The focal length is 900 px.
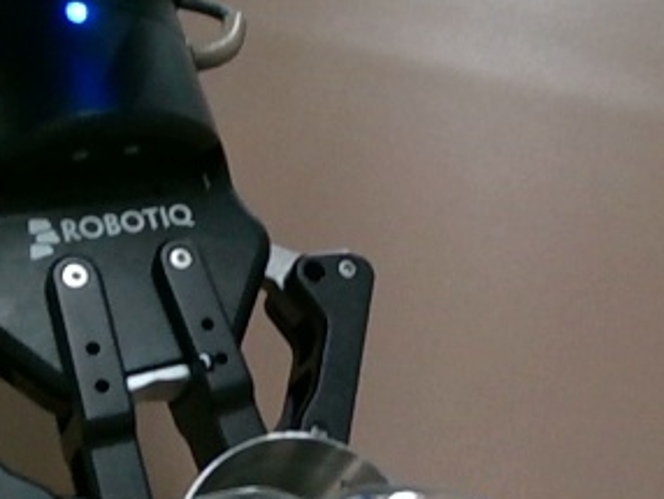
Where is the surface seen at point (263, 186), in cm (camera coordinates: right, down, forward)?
(-3.4, -3.1, 46.7)

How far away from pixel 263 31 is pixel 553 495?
32.5cm

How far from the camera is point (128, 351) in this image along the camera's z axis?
198 millimetres

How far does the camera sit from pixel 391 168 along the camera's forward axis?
0.48 m

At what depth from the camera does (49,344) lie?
193mm

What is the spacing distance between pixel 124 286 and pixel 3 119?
0.140 feet

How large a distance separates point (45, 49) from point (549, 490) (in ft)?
0.86

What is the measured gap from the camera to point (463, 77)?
538 millimetres

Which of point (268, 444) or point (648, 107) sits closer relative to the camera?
point (268, 444)

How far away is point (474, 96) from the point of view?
528mm

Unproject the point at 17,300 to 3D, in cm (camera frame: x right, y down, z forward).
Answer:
(-6.5, 1.1, 19.4)

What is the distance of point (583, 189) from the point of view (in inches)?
19.06

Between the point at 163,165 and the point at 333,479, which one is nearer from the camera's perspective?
the point at 333,479

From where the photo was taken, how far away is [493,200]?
0.47 meters

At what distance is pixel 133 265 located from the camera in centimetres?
20.7

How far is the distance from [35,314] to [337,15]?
409mm

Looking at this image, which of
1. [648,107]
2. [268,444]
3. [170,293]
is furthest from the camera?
[648,107]
